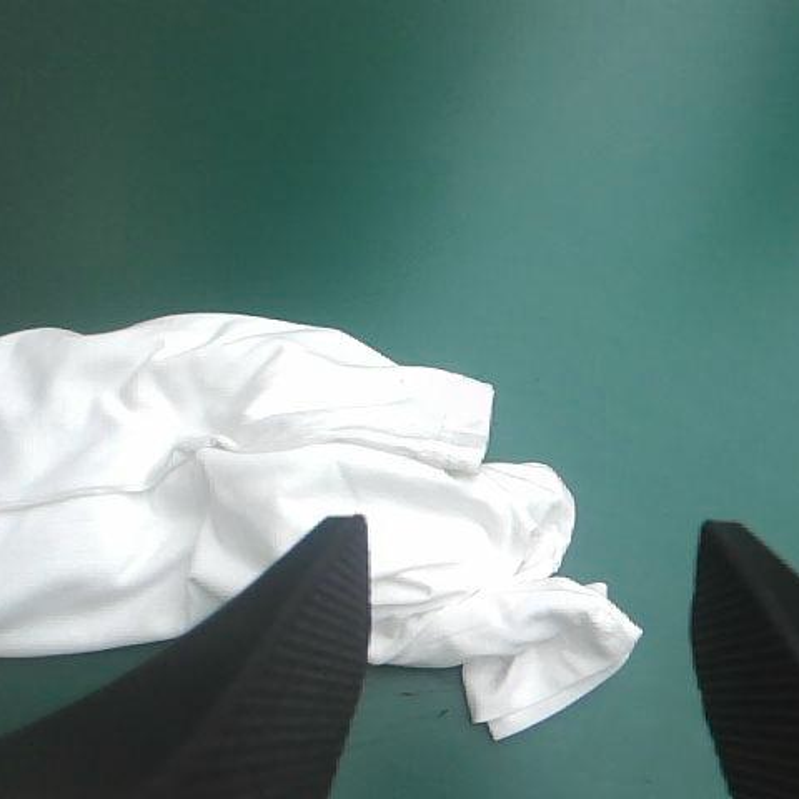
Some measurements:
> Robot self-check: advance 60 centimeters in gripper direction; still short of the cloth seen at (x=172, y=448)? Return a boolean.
false
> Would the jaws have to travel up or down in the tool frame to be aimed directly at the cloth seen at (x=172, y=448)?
down
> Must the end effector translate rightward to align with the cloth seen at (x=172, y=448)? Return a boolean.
false
